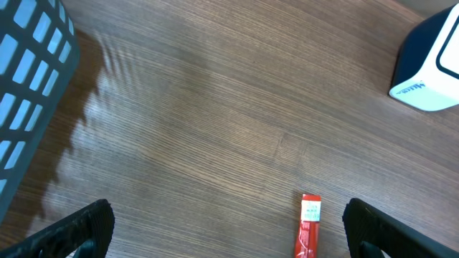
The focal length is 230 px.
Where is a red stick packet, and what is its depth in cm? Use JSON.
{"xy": [308, 231], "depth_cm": 30.4}
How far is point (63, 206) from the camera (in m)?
0.260
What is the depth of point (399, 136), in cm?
35.2
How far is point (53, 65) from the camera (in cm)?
21.9
